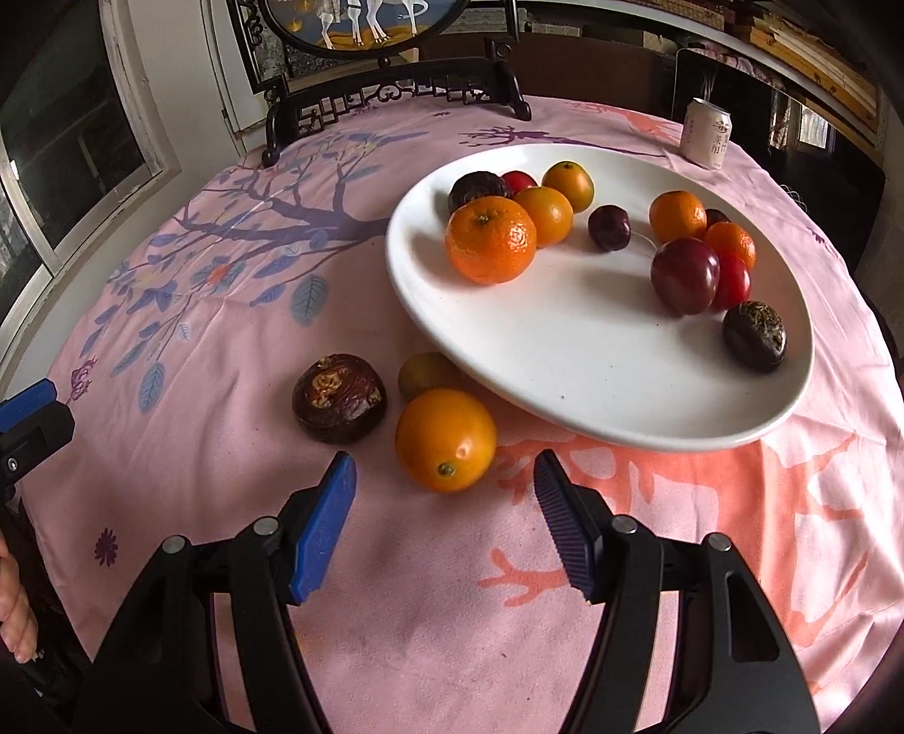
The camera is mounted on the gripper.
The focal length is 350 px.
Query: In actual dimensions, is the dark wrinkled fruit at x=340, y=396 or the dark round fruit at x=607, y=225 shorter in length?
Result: dark round fruit
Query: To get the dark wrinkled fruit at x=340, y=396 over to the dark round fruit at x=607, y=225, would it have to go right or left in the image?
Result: right
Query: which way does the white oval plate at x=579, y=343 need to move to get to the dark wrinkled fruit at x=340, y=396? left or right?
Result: left
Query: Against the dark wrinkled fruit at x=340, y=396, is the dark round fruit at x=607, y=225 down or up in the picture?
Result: up
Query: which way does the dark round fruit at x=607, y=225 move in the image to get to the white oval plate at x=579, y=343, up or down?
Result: down
